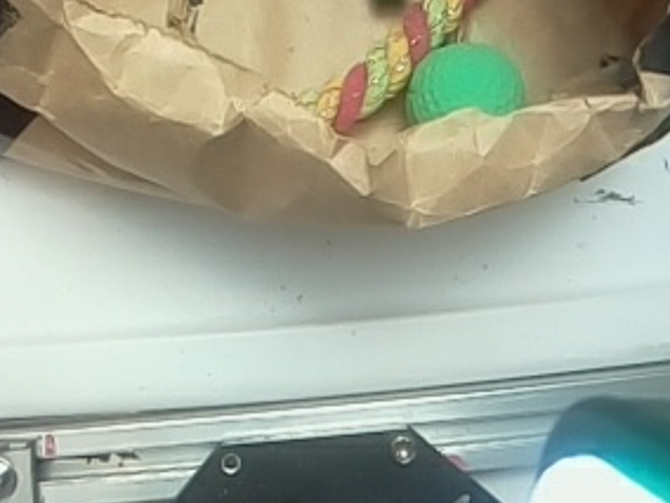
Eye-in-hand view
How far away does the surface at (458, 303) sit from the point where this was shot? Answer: About 30.4 centimetres.
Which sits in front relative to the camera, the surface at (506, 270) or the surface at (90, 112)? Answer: The surface at (90, 112).
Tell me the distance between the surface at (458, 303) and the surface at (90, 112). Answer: About 17.0 centimetres.
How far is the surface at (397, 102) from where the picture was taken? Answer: About 28.6 centimetres.
